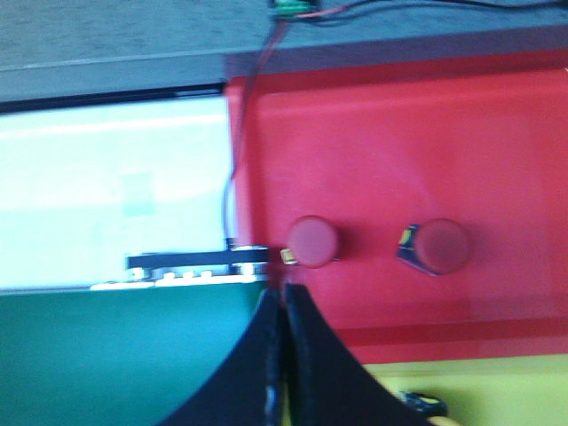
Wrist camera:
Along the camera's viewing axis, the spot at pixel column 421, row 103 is 398 millimetres out.
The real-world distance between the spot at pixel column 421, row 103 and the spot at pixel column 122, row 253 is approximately 302 millimetres.
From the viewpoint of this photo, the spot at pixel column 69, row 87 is 363 millimetres away.
